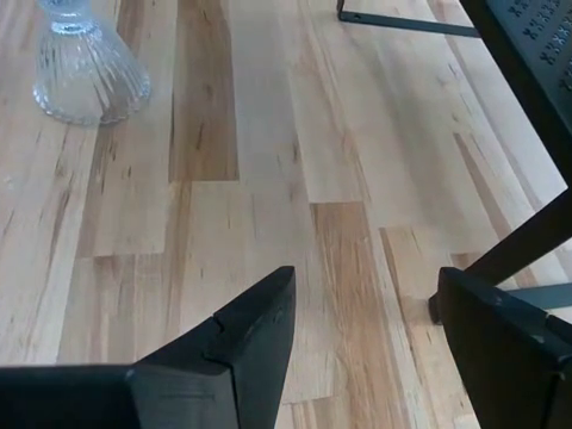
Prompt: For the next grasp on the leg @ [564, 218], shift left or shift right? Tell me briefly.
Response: To center on the leg @ [564, 218], the arm must translate right.

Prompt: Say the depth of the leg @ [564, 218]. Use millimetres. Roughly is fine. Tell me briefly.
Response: From where the picture was taken, the leg @ [564, 218] is about 135 millimeters away.

